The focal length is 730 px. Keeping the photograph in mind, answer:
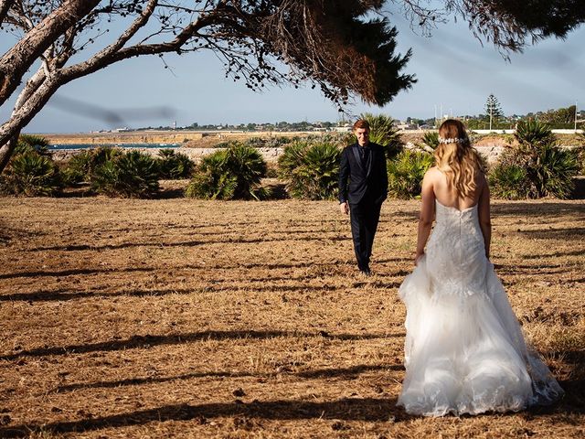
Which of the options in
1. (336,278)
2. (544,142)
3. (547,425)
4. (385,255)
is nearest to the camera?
(547,425)

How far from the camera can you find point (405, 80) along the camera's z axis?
1187 cm

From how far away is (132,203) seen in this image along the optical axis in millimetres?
21844

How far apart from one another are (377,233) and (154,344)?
856cm

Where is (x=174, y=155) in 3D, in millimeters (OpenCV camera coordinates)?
(-4487, -2443, 27750)

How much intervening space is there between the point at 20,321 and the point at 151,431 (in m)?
3.60

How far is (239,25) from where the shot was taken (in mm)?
12047

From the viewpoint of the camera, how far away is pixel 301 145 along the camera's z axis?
75.5 ft

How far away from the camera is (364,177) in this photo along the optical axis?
30.9 feet

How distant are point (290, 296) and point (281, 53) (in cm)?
431

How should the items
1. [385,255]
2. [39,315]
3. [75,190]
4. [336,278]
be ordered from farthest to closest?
1. [75,190]
2. [385,255]
3. [336,278]
4. [39,315]

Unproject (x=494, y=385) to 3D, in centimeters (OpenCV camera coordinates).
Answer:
(127, 105, 462)

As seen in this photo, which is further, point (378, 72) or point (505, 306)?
point (378, 72)

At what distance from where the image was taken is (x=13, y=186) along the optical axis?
23.8 metres

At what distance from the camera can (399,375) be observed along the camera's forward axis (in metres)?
5.64

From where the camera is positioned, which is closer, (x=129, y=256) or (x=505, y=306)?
(x=505, y=306)

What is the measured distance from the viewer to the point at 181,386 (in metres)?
5.42

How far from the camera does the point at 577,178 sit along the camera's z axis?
2252 cm

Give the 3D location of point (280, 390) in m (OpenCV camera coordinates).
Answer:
(-0.09, 1.24, 5.31)

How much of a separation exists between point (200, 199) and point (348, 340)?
53.9ft

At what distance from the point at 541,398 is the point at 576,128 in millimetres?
71944

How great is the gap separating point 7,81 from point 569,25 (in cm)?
792
